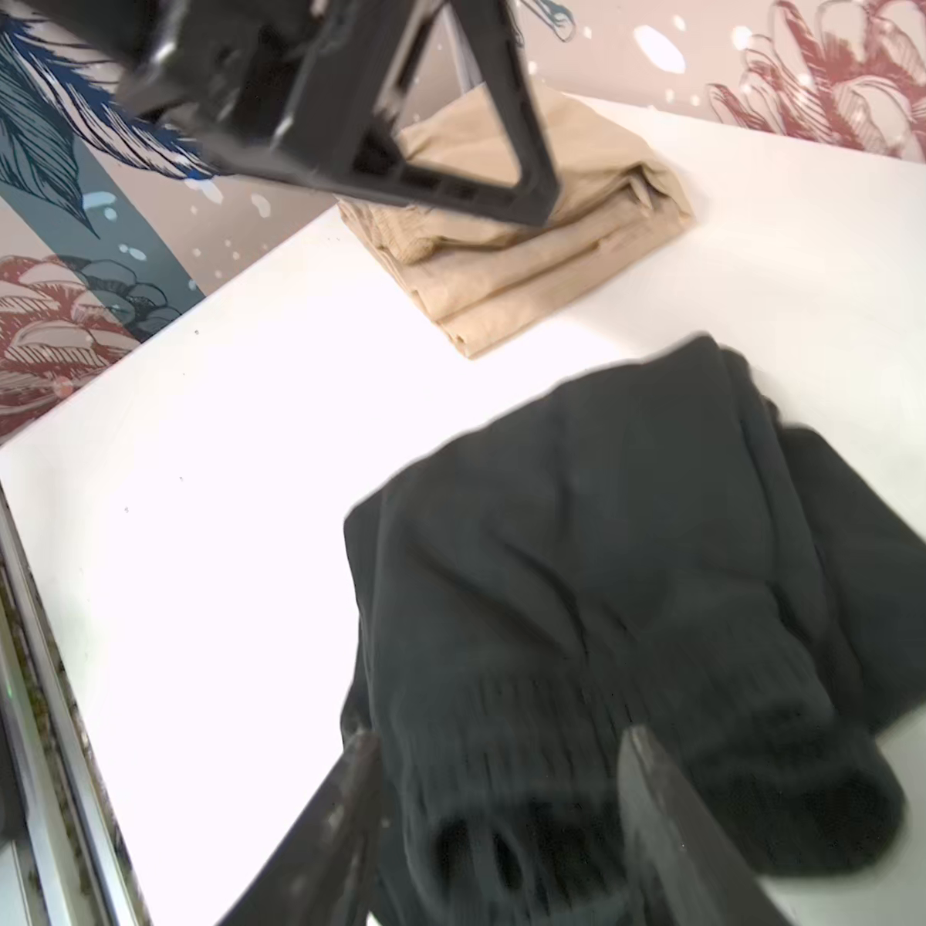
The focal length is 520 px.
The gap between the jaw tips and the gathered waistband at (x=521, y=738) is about 9 centimetres.
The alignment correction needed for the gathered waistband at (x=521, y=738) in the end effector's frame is 1 centimetre to the right and 7 centimetres down.
